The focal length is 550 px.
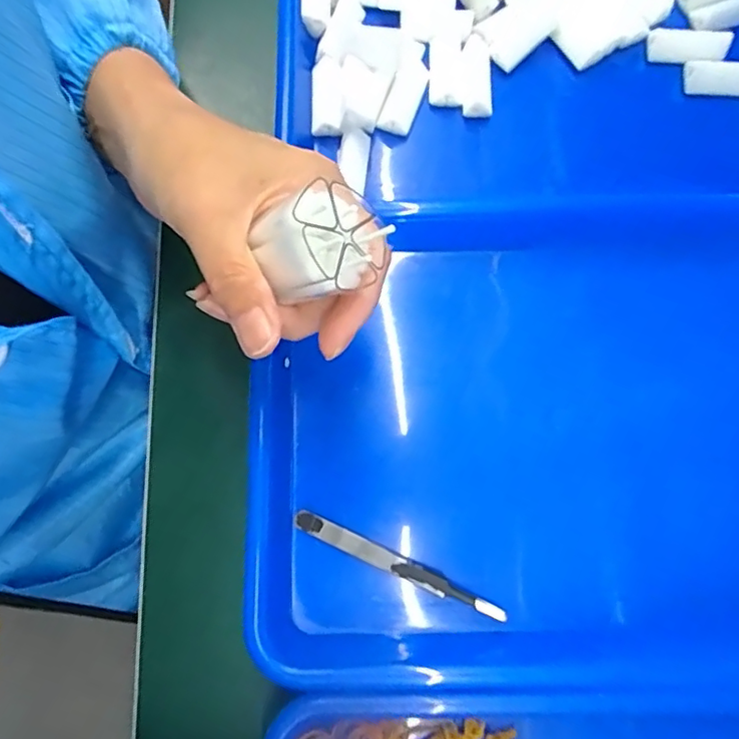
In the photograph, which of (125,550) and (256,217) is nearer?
(256,217)

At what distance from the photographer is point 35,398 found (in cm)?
22.6

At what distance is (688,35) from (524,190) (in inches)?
5.75

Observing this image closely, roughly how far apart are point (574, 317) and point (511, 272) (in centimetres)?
4.7

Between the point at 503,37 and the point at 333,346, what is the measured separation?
256 millimetres

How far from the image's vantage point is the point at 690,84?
0.346 metres

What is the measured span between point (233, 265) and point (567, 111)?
0.831ft

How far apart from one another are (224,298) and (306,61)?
0.221m

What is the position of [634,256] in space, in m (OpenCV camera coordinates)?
(0.152, -0.065, 0.319)

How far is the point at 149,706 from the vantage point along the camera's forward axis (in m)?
0.296

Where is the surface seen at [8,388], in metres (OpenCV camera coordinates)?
(-0.140, 0.007, 0.215)

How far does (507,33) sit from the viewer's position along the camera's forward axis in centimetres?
34.7

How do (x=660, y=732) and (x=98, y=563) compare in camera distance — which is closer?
(x=660, y=732)

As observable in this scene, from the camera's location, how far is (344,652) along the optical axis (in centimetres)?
27.9

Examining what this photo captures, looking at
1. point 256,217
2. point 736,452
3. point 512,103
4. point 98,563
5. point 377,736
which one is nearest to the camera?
point 256,217

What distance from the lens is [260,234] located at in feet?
0.700

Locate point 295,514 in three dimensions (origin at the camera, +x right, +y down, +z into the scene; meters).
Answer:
(-0.040, 0.078, 0.300)

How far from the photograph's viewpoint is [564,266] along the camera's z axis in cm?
32.8

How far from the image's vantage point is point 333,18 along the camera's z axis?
0.343 m

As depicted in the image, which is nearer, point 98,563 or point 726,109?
point 726,109

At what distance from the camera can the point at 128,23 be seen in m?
0.244

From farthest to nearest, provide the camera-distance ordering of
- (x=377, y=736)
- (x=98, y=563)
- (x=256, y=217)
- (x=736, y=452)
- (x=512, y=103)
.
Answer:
1. (x=98, y=563)
2. (x=512, y=103)
3. (x=736, y=452)
4. (x=377, y=736)
5. (x=256, y=217)

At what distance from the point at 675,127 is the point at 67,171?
1.117 feet
